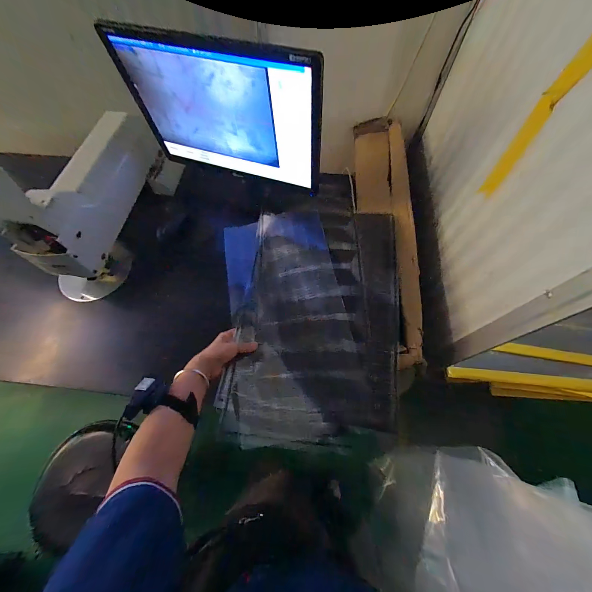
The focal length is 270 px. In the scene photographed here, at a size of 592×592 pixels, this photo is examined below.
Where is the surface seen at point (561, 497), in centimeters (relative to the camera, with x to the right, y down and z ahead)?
(41.3, 31.3, 41.9)

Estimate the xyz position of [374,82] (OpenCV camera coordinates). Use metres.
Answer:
(0.220, -0.602, 0.759)

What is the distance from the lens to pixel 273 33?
703 millimetres

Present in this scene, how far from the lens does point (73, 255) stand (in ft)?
1.820

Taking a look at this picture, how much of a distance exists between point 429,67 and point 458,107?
0.573 feet

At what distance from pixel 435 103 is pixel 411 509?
1.100 m

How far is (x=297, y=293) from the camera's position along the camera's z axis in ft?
2.069

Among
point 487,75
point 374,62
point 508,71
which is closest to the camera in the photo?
point 508,71

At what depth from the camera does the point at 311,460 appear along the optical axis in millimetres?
479

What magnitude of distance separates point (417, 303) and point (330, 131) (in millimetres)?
626

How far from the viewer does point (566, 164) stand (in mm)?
370

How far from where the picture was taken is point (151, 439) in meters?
0.359

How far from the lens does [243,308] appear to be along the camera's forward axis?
0.606 metres

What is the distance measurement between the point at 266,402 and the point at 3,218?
62.4cm

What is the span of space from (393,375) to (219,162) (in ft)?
2.221

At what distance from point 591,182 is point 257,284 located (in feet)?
1.863

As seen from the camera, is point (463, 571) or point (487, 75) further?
point (487, 75)

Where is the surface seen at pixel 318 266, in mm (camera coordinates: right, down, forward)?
(54, -70, 645)

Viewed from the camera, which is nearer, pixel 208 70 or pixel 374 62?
pixel 208 70

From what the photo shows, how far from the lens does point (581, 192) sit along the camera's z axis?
0.347 metres

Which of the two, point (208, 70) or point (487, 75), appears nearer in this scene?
point (208, 70)

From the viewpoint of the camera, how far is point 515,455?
2.614ft

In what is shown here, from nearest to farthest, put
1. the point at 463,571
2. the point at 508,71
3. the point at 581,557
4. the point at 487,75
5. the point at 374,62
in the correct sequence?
the point at 581,557 < the point at 463,571 < the point at 508,71 < the point at 487,75 < the point at 374,62
